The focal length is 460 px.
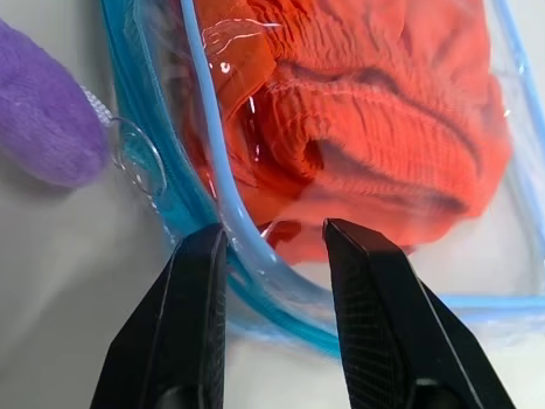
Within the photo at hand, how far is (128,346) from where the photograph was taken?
0.210ft

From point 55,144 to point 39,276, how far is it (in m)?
0.036

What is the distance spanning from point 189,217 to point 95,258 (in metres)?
0.037

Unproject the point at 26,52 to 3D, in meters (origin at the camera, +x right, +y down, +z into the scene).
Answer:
(-0.061, -0.038, 0.111)

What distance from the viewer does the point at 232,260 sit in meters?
0.108

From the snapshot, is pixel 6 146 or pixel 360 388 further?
pixel 6 146

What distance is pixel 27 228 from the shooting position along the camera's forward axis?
122 mm

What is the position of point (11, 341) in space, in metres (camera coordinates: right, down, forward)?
(-0.065, 0.034, 0.112)

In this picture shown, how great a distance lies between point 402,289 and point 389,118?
3.09 inches

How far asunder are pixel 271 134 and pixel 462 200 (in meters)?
0.082

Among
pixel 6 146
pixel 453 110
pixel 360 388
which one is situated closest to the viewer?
pixel 360 388

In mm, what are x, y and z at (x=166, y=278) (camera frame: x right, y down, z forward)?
(-17, 12, 74)

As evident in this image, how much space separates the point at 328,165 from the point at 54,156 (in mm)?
71

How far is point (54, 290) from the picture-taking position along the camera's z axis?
0.120 meters

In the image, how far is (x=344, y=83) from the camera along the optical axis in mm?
130

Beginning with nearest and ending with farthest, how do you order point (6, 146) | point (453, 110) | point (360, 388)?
point (360, 388), point (6, 146), point (453, 110)

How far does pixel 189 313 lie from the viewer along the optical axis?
67 millimetres

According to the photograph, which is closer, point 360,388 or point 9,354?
point 360,388

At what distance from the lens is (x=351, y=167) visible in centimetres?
12.8

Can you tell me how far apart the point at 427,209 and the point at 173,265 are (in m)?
0.105

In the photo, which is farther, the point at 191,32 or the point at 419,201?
the point at 419,201

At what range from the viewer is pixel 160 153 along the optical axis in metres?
0.112

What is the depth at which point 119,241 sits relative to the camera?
134mm
